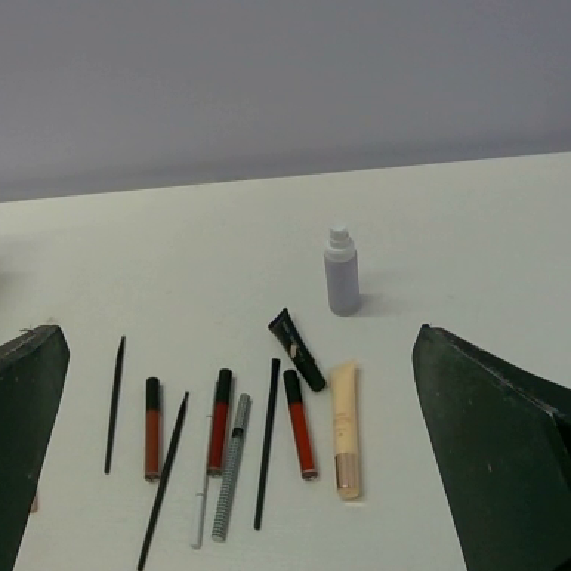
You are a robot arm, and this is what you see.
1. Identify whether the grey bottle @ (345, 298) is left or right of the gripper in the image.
right
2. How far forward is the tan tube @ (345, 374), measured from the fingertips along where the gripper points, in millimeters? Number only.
175
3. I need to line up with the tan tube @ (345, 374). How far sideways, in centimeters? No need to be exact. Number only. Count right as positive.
+9
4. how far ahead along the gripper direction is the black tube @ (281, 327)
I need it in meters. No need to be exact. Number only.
0.24
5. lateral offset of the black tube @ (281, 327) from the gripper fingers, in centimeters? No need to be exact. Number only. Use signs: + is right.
+4
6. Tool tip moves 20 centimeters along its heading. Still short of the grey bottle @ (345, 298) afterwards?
Yes.
